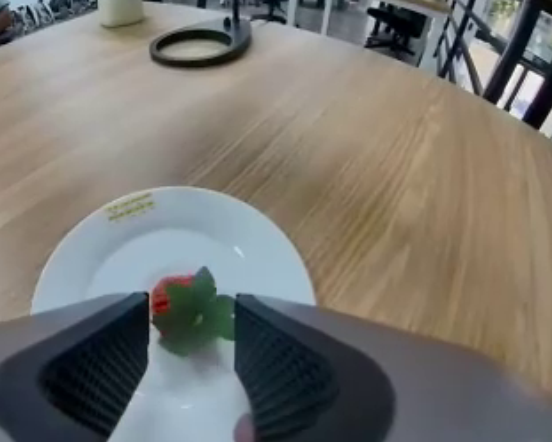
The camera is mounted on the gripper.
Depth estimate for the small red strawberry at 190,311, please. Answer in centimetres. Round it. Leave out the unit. 12
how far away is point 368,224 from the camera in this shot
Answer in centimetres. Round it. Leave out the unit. 20
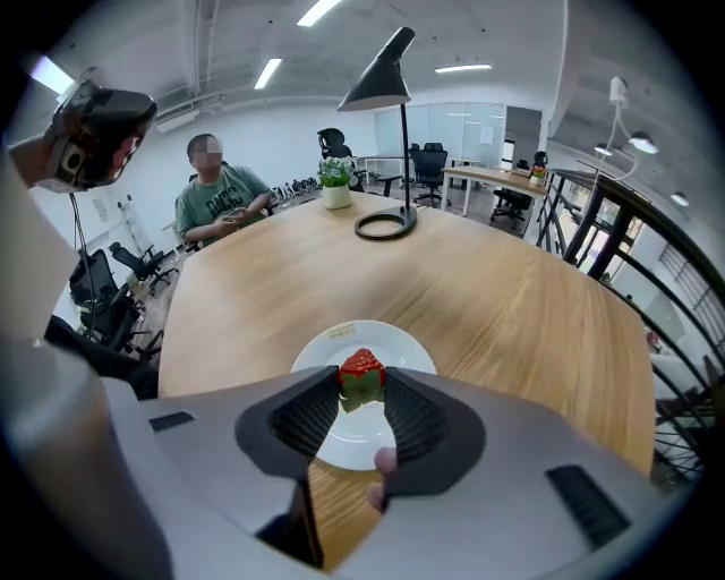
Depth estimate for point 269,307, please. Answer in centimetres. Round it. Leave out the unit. 25
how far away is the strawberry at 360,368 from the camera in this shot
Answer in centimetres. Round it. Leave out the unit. 11
